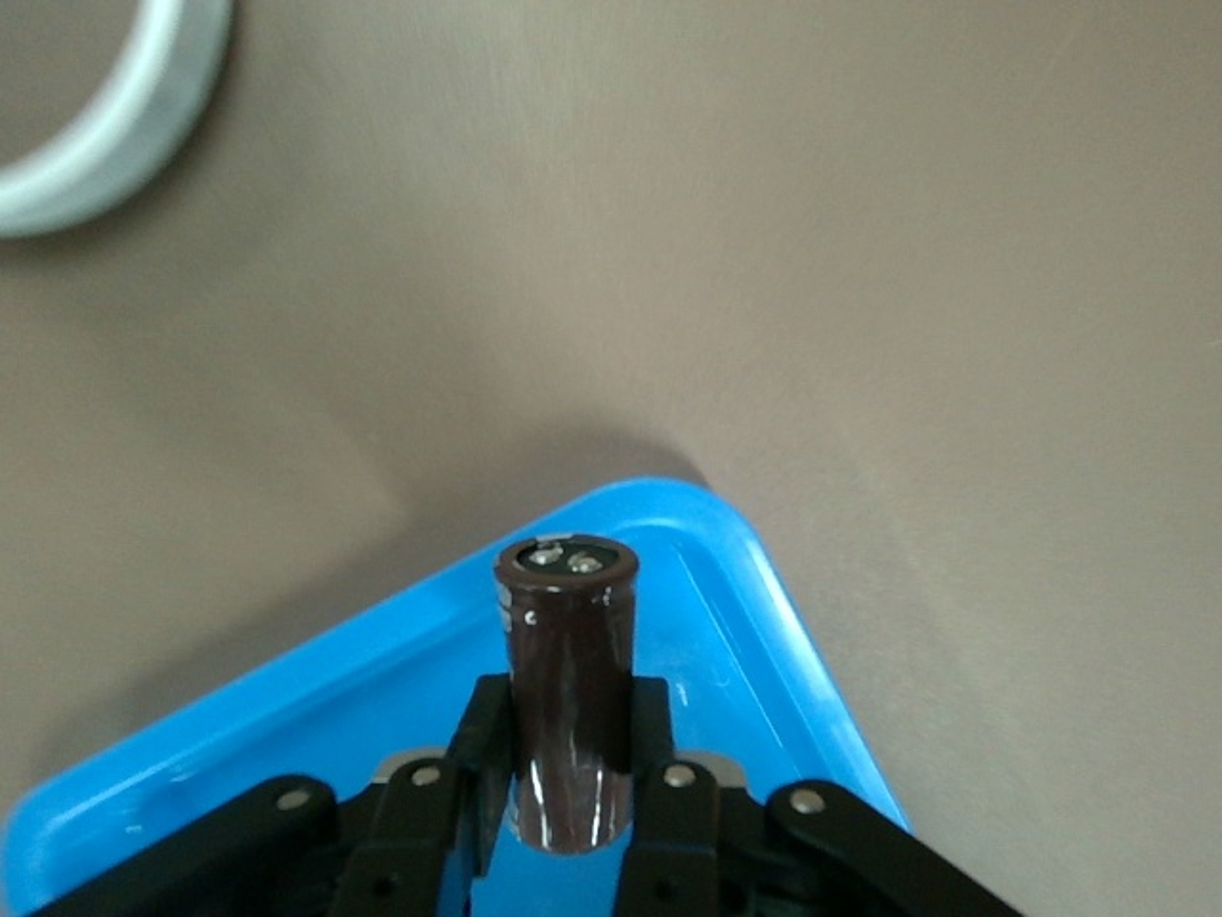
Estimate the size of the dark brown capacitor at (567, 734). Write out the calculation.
True size ≈ 6.9 cm
Edge pixels: (567, 535), (567, 853)
Apparent size = 853 - 535 = 318 px
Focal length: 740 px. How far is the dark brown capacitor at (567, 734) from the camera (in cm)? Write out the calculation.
Depth = focal length · true size / apparent size = 740 · 6.9 / 318 = 16.1 cm
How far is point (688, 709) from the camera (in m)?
0.251
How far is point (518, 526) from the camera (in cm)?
24.4
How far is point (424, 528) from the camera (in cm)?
24.4
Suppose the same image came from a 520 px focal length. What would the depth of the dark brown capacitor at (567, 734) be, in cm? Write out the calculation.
Depth = focal length · true size / apparent size = 520 · 6.9 / 318 = 11.3 cm
